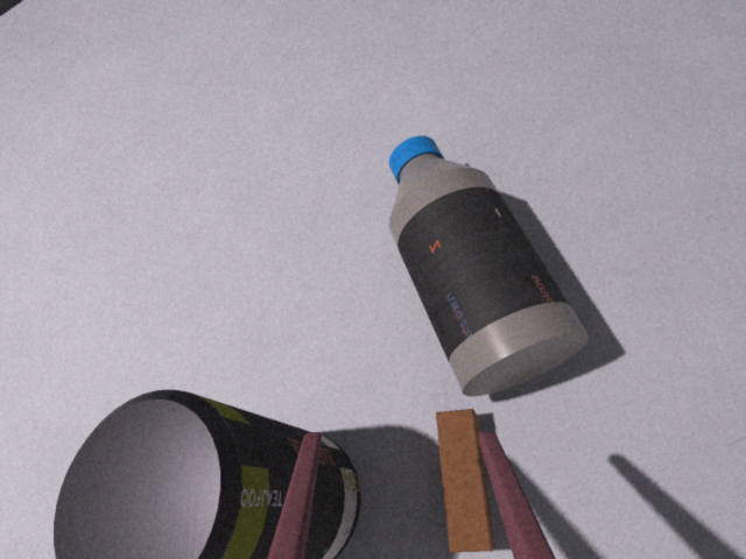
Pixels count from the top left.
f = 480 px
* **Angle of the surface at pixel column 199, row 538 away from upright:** 89 deg
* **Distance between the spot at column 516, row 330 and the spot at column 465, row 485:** 0.08 m
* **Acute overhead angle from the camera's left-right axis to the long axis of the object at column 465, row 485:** 87 deg
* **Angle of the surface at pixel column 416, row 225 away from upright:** 56 deg
